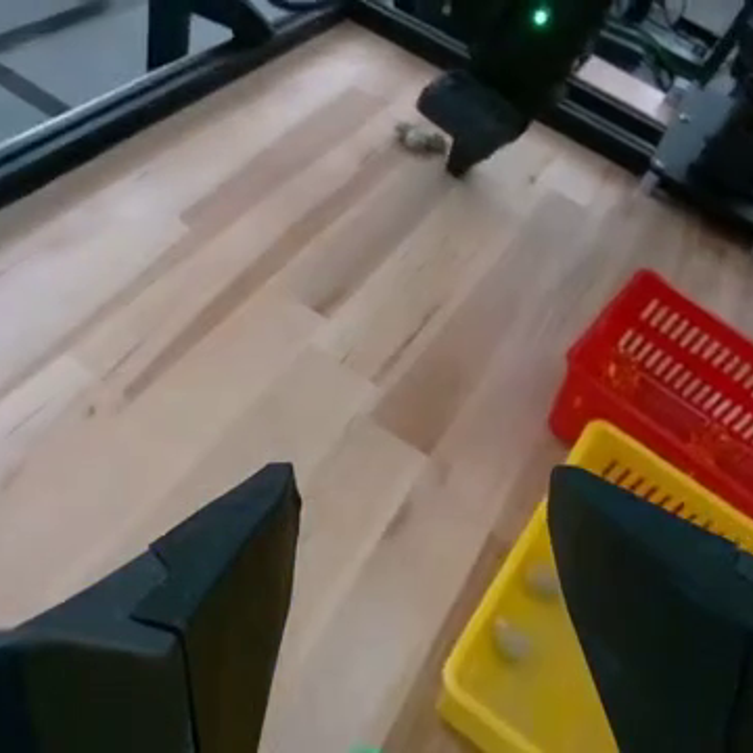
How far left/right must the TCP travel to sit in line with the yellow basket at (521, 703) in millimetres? 54 millimeters to the right
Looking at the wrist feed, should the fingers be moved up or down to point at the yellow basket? down
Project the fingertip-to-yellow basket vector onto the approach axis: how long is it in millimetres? 126 millimeters
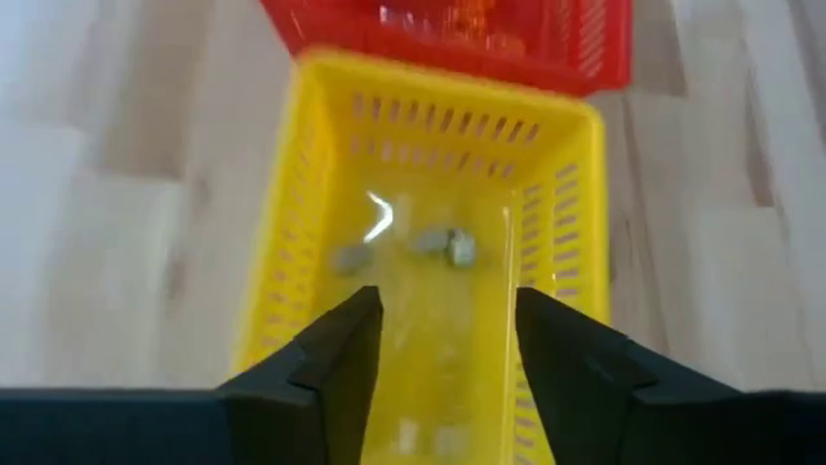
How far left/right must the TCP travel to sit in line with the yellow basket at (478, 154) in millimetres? 17 millimeters to the right
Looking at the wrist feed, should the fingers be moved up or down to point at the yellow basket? up
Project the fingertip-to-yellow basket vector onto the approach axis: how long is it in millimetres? 90 millimeters
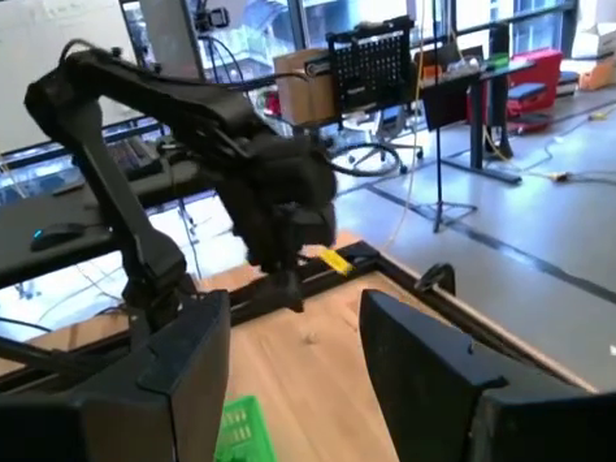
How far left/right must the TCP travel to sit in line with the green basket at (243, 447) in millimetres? 31 millimeters to the left
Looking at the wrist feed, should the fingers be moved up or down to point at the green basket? down
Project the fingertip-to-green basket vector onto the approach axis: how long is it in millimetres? 253 millimeters
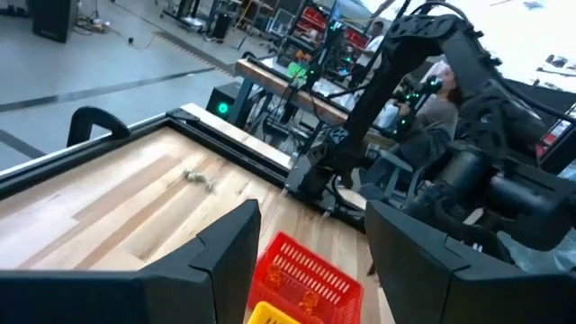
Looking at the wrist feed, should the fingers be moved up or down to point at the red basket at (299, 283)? down
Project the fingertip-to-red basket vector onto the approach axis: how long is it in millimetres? 267 millimeters
